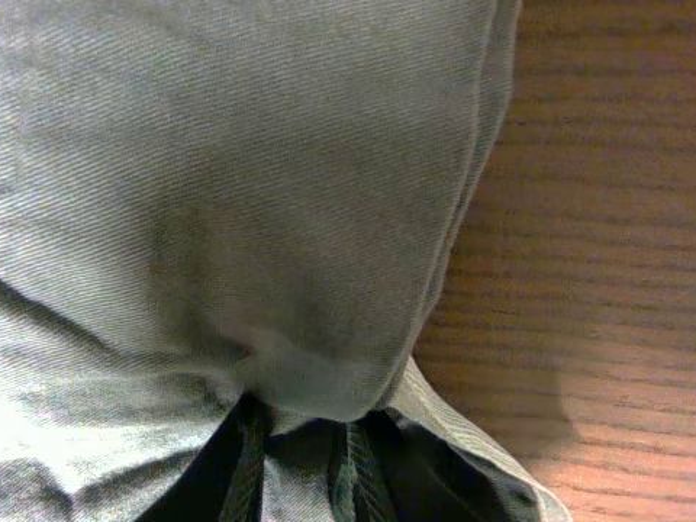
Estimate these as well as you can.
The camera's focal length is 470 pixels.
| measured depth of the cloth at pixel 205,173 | 77 millimetres |
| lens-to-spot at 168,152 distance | 75 millimetres |
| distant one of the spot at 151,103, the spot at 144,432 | The spot at 144,432 |
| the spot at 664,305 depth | 90 millimetres |
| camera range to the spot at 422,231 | 81 millimetres |
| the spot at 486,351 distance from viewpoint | 93 millimetres |
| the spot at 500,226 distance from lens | 85 millimetres |
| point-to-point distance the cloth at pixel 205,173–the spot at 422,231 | 38 millimetres |
